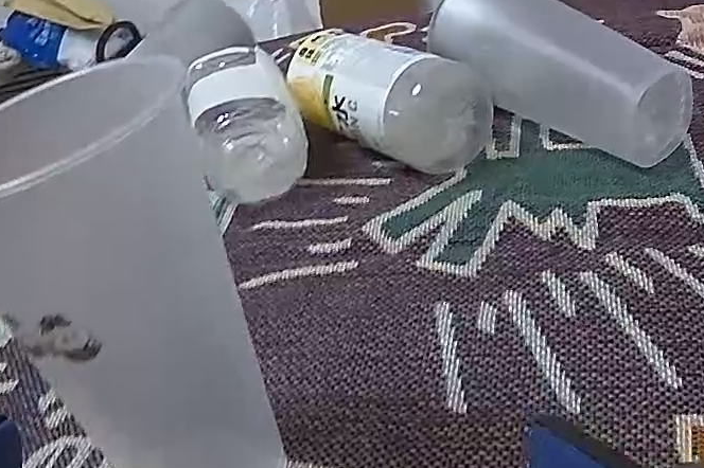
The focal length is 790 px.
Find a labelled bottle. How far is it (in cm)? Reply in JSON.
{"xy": [416, 107], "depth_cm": 39.0}
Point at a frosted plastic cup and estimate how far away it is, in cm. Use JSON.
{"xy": [69, 198], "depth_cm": 18.1}
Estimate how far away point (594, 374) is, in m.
0.27
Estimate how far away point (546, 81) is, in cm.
38.9
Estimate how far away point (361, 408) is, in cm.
29.0
